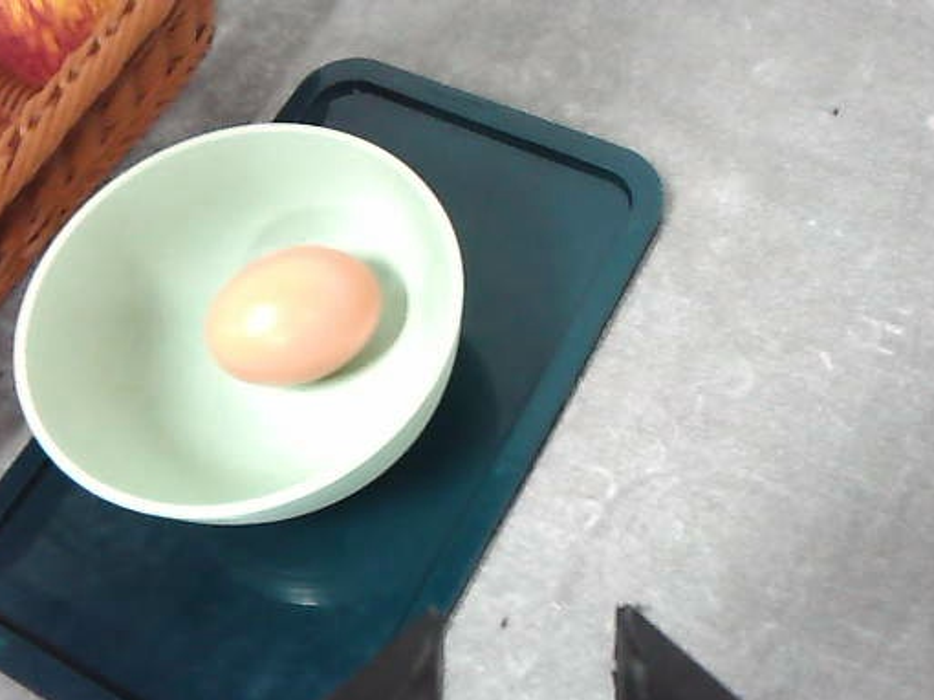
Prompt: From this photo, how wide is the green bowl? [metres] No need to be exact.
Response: 0.13m

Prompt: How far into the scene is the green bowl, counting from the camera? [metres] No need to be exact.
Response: 0.28m

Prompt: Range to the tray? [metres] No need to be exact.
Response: 0.31m

